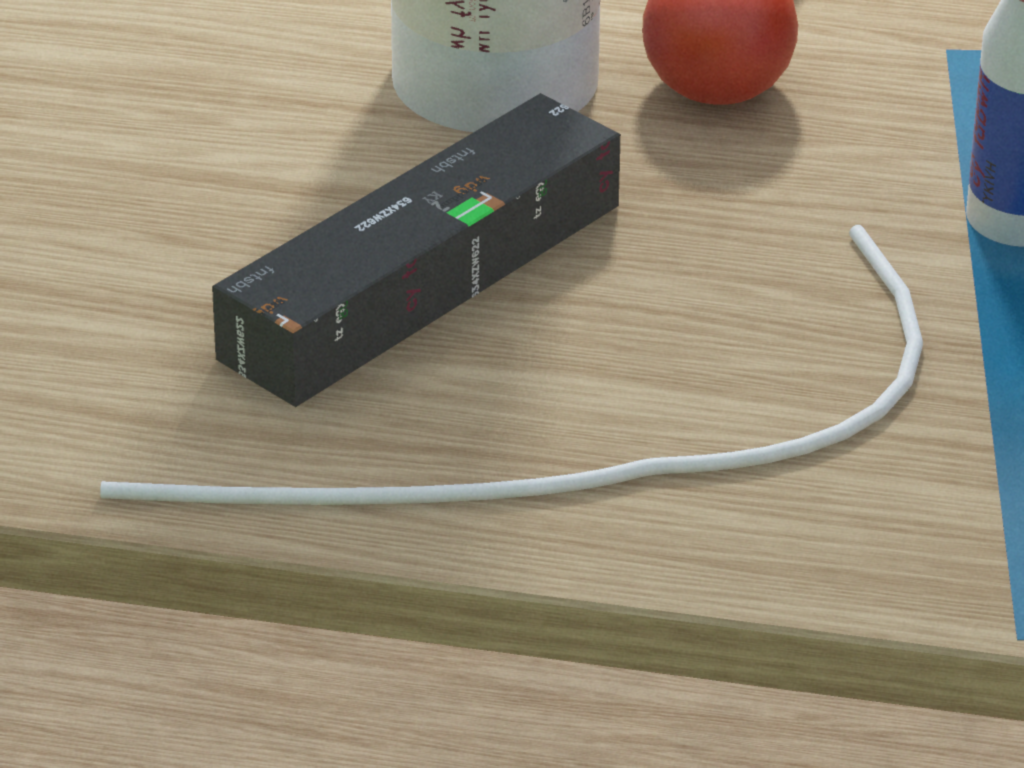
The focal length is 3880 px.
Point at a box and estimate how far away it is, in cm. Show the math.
Pixel: (415, 249)
Opposite edges: (383, 186), (453, 307)
Span in pixels = √((453 - 383)² + (307 - 186)²) = 140 px
Actual span ≈ 5.5 cm
Depth = focal length · actual span / span in pixels = 3880 · 5.5 / 140 = 152.4 cm
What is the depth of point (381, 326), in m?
1.486
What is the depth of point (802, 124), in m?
1.624
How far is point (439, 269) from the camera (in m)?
1.499
